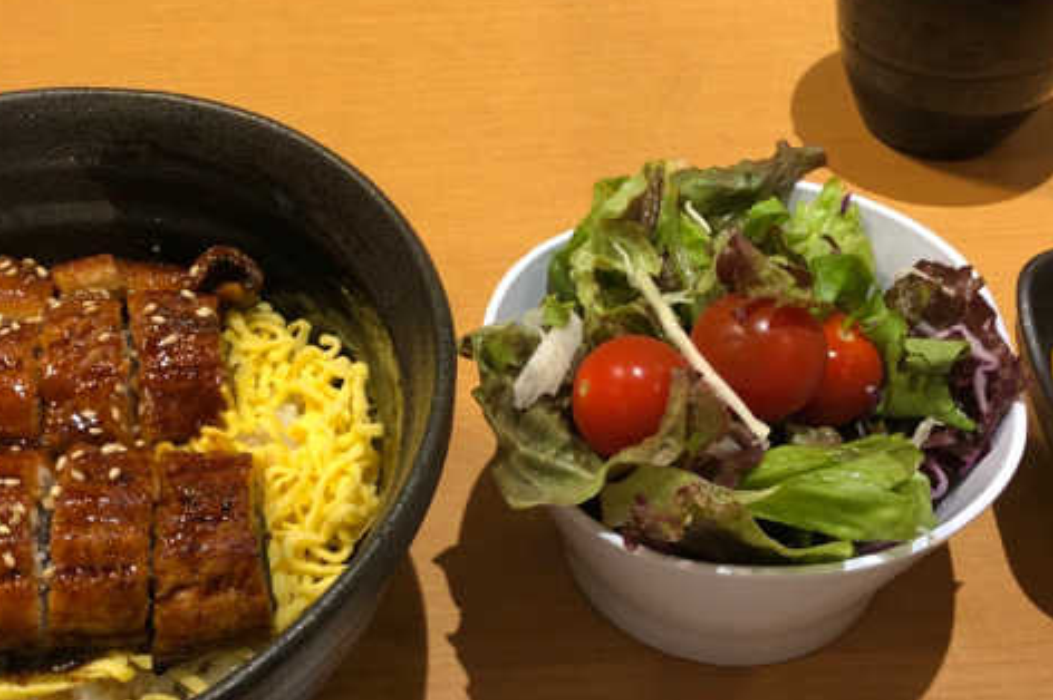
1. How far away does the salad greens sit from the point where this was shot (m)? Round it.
About 0.32 m.
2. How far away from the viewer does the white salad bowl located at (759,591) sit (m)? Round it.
About 0.32 m.
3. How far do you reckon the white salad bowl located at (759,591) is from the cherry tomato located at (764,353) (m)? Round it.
About 0.05 m.
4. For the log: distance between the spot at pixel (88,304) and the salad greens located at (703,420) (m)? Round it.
About 0.14 m.
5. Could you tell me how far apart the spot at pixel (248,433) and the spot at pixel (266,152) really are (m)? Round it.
About 0.06 m.
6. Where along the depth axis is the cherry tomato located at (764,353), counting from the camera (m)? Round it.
About 0.32 m.
